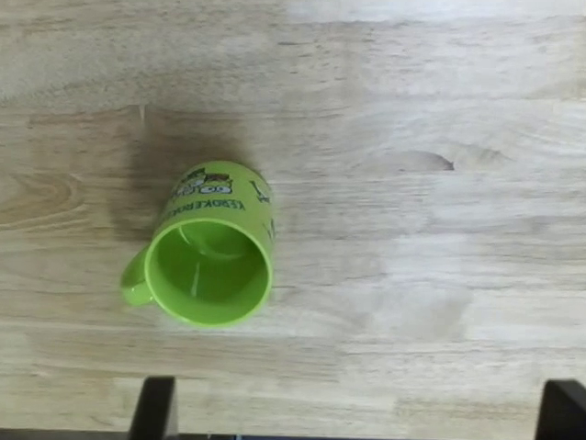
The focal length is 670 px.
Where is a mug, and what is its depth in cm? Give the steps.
Position in the image: (200, 270)
Endpoints: (175, 317), (259, 176)
Size in the image = √((259 - 175)² + (317 - 176)²) = 164 px
Actual size ≈ 12.0 cm
Depth = focal length × actual size / size in the image = 670 × 12.0 / 164 = 49.0 cm
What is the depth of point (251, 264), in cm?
51.1
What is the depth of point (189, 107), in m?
0.477
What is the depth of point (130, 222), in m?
0.535
